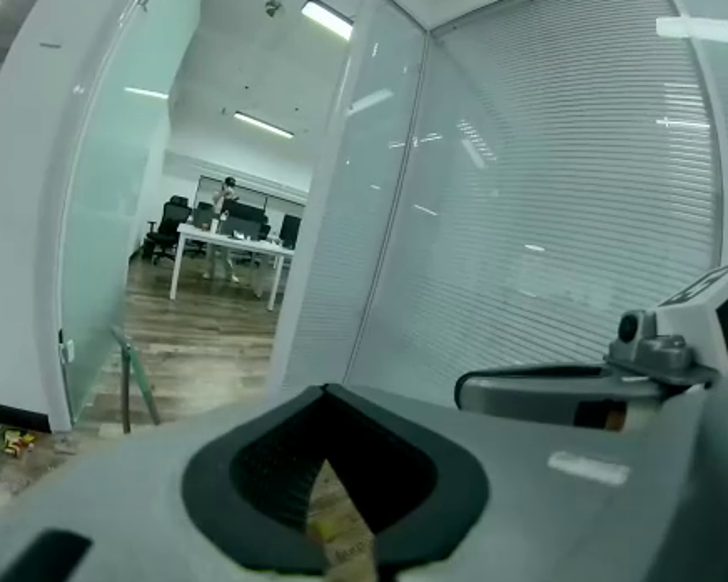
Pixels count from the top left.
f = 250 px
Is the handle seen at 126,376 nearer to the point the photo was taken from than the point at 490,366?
Yes
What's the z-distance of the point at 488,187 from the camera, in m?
Around 0.927 m
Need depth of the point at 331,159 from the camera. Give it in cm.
Around 96.5 cm
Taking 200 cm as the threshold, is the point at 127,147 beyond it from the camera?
No
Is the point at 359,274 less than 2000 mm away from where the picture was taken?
Yes
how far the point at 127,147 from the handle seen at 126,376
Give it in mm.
Around 1196 mm
